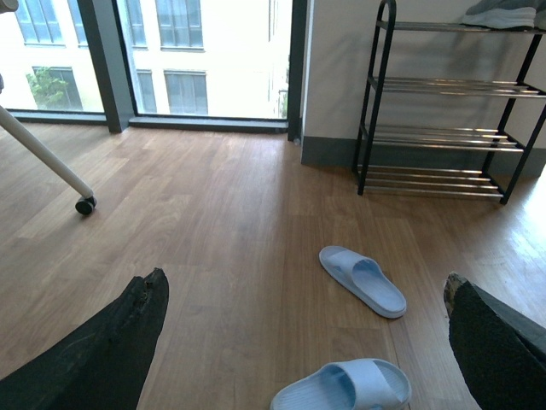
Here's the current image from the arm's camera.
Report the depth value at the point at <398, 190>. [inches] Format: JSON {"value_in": 45.3}
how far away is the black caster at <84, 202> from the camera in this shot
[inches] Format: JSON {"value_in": 40.9}
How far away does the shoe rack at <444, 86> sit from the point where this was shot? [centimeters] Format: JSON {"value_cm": 109.4}
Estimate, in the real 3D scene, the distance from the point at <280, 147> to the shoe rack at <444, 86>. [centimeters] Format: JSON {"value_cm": 66.7}
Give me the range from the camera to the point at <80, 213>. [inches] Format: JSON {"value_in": 41.0}
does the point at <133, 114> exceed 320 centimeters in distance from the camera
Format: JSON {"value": false}
